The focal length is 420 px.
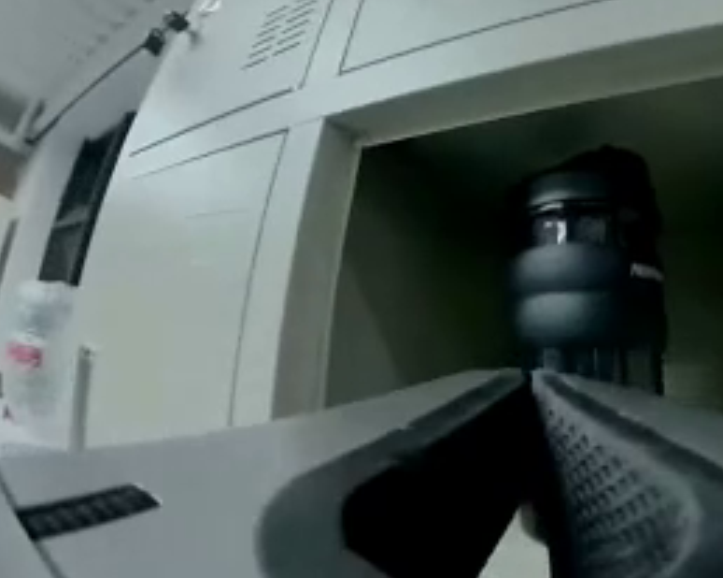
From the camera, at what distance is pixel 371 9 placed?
0.807 ft

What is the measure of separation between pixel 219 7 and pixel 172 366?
0.381m

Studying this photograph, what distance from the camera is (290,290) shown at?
226 millimetres

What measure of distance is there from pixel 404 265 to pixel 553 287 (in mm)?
98

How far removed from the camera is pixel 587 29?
0.468 feet

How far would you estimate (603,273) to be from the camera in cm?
18.7

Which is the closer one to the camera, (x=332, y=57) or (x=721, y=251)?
(x=332, y=57)

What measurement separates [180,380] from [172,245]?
98 millimetres

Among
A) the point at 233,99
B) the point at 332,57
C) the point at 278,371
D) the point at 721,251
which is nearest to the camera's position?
the point at 278,371

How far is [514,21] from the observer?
171 mm

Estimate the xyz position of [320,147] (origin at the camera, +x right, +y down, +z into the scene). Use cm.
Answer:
(-2.6, -7.7, 24.0)

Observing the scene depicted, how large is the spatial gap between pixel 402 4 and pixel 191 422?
0.274 meters

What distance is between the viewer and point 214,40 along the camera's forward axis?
399 mm

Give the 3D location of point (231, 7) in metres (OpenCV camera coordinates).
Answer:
(-0.160, -0.282, 0.408)

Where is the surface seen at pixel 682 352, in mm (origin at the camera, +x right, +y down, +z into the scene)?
(361, 99, 418)

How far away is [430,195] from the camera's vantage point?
0.942 ft

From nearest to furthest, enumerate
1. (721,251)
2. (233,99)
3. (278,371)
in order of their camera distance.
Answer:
1. (278,371)
2. (233,99)
3. (721,251)

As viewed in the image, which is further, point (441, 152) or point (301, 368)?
point (441, 152)

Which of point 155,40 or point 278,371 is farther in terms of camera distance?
point 155,40

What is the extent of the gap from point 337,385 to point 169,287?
14.4 centimetres

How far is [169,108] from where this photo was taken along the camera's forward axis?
1.353ft

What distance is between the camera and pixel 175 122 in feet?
1.280

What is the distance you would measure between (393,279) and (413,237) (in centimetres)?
3.2
